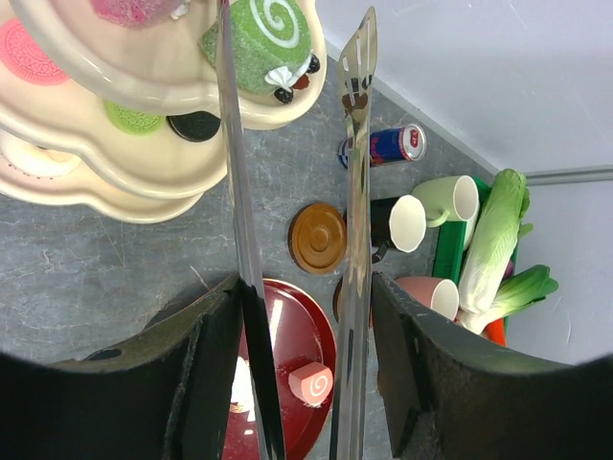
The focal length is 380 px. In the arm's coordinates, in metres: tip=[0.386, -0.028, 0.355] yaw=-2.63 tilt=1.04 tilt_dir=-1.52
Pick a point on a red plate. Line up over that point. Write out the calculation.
Red plate: pixel (301, 331)
Where the gripper would land: (125, 253)
Offset right in the image ≈ 0.244 m
Offset up in the image ≈ -0.125 m
Image right, in the arm's axes = (cos(yaw), sin(yaw)) = (cos(-2.63), sin(-2.63)) = (-0.872, -0.490)
Image up, in the arm's axes = (-sin(yaw), cos(yaw)) = (0.490, -0.872)
Move = offset right × image right + offset up × image up = 0.244 × (-0.872, -0.490) + (-0.125) × (0.490, -0.872) = (-0.274, -0.011) m
Target = tip + move = (0.386, -0.028) + (-0.274, -0.011) = (0.112, -0.039) m
Length of the move = √((-0.274)² + (-0.011)²) = 0.274 m
Lined up before moving (within 0.02 m)? 0.274 ≥ 0.02, so no
